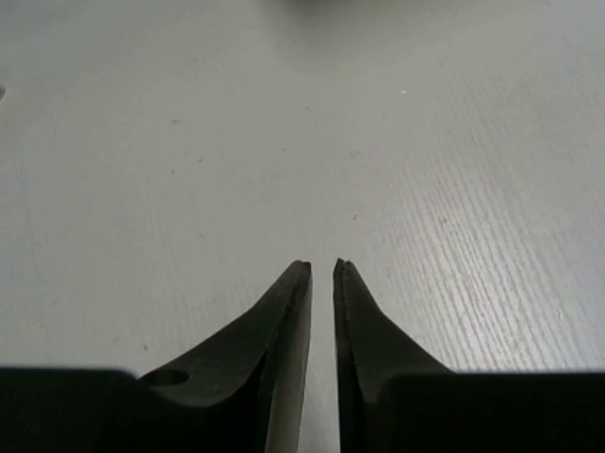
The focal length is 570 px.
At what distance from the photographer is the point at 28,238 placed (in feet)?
1.24

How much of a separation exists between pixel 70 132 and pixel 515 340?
31.8 centimetres

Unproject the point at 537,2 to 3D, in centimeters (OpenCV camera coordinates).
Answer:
(15.9, -15.2, 36.7)

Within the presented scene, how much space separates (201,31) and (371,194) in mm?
175

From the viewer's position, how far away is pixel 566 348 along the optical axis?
0.983 feet

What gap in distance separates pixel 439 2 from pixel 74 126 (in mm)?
265

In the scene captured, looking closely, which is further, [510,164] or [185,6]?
[185,6]

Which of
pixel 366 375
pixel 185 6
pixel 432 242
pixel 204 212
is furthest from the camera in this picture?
pixel 185 6

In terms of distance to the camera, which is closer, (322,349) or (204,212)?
(322,349)

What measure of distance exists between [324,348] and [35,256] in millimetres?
195

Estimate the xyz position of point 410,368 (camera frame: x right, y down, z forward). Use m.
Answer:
(0.016, 0.020, 0.081)

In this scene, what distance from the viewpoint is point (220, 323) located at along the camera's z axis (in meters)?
0.34

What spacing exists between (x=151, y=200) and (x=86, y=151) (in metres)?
0.06

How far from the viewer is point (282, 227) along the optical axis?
0.35m

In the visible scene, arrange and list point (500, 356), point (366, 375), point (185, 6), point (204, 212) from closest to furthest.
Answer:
point (366, 375)
point (500, 356)
point (204, 212)
point (185, 6)

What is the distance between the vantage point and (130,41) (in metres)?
0.41

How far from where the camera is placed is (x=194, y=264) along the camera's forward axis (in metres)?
0.35

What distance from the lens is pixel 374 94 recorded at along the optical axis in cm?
36.7

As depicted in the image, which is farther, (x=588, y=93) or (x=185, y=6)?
(x=185, y=6)

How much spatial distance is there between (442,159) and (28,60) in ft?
1.01

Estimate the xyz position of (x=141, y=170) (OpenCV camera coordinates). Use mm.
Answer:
(-105, -37, 379)

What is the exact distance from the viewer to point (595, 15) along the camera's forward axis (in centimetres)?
35.7

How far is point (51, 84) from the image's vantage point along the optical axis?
0.41 meters
